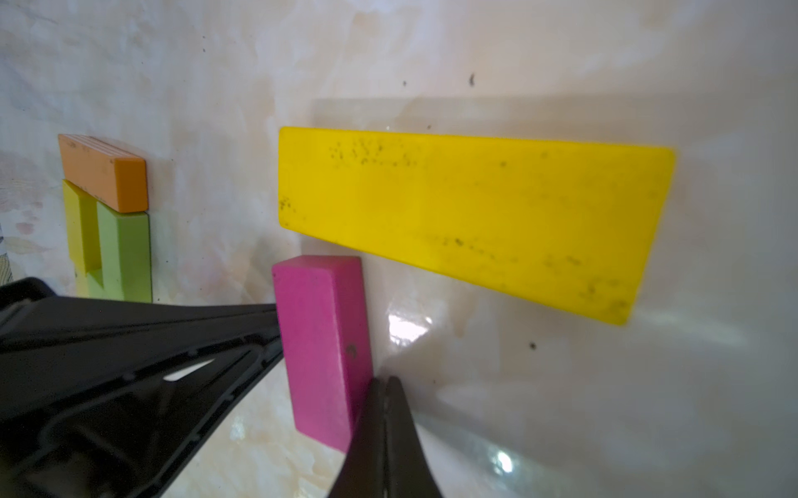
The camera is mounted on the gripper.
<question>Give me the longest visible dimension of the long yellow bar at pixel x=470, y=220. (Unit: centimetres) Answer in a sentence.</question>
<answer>The maximum extent of the long yellow bar at pixel x=470, y=220 is roughly 9.2 cm.</answer>
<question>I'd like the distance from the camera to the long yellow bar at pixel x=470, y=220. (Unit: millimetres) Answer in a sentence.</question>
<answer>The long yellow bar at pixel x=470, y=220 appears at a camera distance of 62 mm.</answer>
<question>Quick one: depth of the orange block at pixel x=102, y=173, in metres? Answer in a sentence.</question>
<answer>The orange block at pixel x=102, y=173 appears at a camera distance of 0.159 m.</answer>
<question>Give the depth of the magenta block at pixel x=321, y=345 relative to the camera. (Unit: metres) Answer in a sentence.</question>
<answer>The magenta block at pixel x=321, y=345 appears at a camera distance of 0.089 m.</answer>
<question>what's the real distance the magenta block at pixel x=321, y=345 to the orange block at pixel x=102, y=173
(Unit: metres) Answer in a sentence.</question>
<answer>As the crow flies, the magenta block at pixel x=321, y=345 to the orange block at pixel x=102, y=173 is 0.172 m.</answer>
